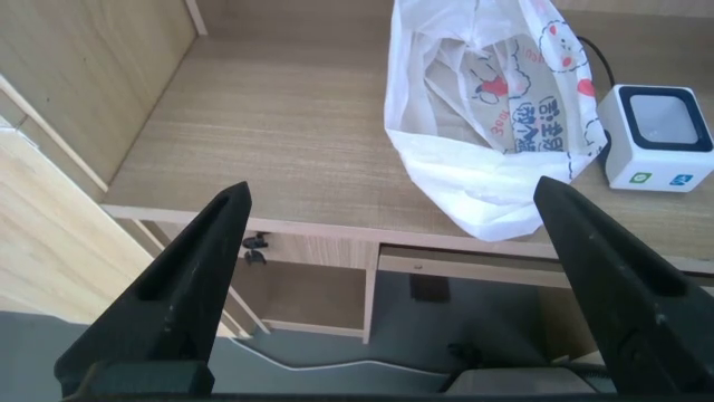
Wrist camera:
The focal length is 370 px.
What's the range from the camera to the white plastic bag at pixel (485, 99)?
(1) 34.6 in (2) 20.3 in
(2)
